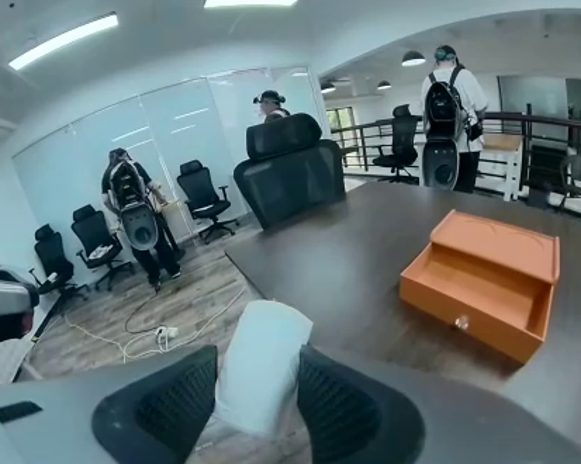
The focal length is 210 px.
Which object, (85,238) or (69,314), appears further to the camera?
(85,238)

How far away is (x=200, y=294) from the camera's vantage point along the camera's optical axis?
1.784 m

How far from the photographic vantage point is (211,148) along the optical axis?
124.03 inches

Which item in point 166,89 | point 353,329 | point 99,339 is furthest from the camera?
point 166,89

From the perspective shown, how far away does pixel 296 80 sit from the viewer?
363.5 centimetres

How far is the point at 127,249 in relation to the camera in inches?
101.41

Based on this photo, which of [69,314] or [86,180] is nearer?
[69,314]

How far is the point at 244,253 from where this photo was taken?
2.193 ft

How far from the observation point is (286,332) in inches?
4.15

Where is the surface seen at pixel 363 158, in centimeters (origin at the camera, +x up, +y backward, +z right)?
(138.1, -390.1, 138.6)

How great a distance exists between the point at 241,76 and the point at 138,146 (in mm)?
2044

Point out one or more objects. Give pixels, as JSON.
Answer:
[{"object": "open box", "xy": [483, 279]}]

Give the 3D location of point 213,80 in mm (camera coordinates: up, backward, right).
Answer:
(2461, -2890, -1148)

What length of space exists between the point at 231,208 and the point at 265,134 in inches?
104.94

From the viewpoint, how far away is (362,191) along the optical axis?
957mm

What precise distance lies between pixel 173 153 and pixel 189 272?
6.201 feet

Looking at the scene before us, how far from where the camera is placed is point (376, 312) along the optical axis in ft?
1.175

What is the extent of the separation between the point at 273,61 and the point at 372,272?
14.014 feet
